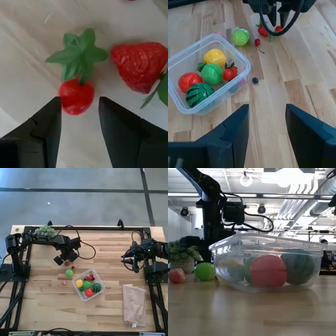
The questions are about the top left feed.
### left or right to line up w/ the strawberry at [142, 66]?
Right, I think.

